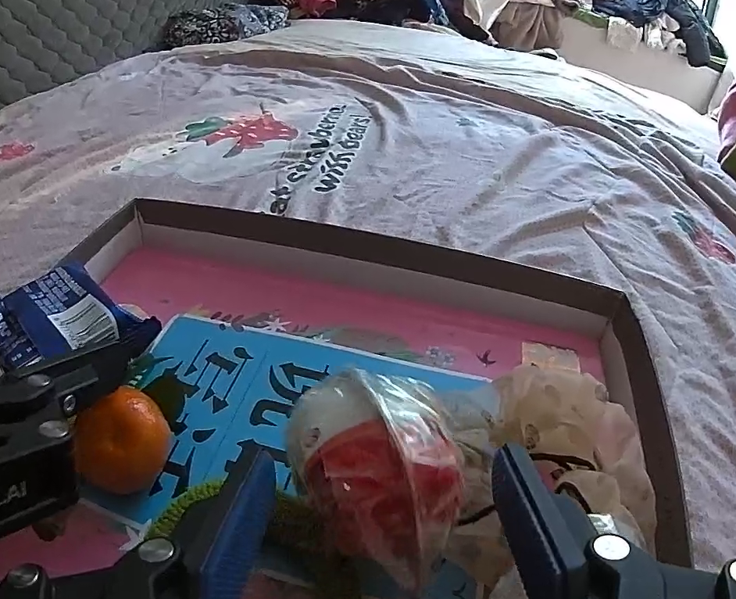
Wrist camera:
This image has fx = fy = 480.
Input: Taking 500 mm as the threshold, is the box at 376,242 beyond it from the camera?
Output: no
Input: Give the 3D distance separating the blue packet at 67,317 and the box at 376,242. (in millimetres)
Output: approximately 163 mm
Input: how far away is the blue book at 251,386 from the camera in this shot
(in millimetres)
Output: approximately 207 mm
Input: Give me the depth of the orange at 123,441. (in millimetres)
Output: approximately 150 mm
Input: Could you estimate how far the blue packet at 67,317 is from the camera (millimetres)?
Output: approximately 158 mm
